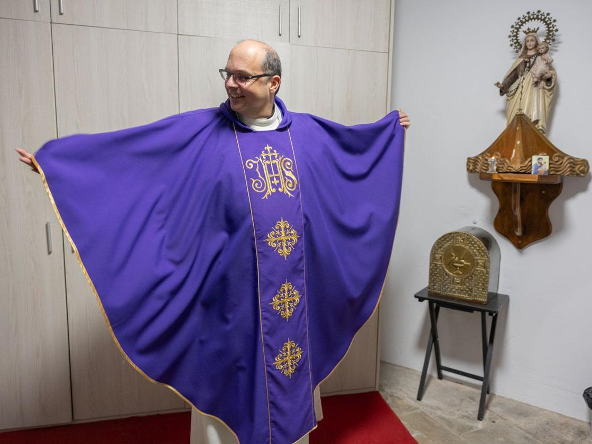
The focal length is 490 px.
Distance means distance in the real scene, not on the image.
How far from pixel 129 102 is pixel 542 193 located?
2143mm

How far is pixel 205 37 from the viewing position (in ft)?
7.74

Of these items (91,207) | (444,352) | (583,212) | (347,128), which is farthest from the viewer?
(444,352)

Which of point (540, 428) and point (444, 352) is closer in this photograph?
point (540, 428)

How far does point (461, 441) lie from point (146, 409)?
165 centimetres

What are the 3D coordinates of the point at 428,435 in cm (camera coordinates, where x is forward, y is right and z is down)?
(249, 68, 109)

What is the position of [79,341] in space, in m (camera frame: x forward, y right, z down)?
(2.47, -1.10, 0.61)

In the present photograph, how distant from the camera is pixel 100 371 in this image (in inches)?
99.4

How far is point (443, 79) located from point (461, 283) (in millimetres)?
1207

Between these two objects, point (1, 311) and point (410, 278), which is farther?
point (410, 278)

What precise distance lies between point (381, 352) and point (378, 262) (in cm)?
142

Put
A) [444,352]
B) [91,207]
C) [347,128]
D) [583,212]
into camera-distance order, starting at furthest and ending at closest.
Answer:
[444,352] > [583,212] > [347,128] > [91,207]

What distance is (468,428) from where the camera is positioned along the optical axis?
254 centimetres

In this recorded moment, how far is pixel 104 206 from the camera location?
1.63 meters

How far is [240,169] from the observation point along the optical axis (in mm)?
1776

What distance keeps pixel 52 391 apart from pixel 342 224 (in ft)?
5.66

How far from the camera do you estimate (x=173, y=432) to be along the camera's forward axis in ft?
8.18

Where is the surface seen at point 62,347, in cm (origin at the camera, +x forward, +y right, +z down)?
(246, -117, 63)

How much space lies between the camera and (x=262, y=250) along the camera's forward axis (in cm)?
179

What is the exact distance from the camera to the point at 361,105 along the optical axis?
2.62 metres

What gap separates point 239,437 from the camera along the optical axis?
6.09 feet

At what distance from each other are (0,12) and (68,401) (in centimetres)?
189

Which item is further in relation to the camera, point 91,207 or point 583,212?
point 583,212
